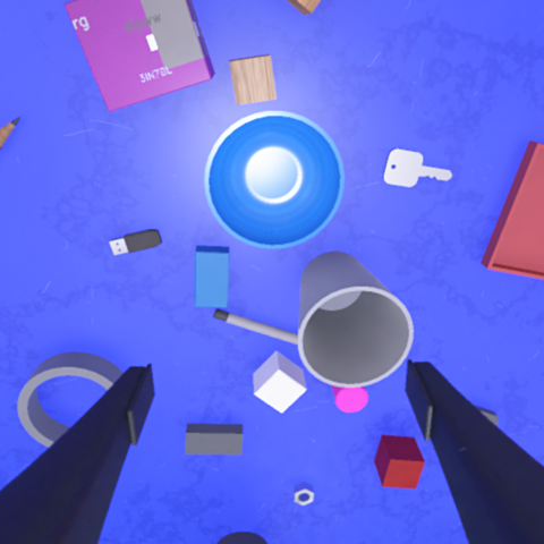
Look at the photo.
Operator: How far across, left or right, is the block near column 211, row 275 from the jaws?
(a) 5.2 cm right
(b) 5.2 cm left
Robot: b
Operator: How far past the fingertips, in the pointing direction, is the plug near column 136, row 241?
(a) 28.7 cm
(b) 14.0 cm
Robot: a
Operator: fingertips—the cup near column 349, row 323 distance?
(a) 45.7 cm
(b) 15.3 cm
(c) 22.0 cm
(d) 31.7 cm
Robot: d
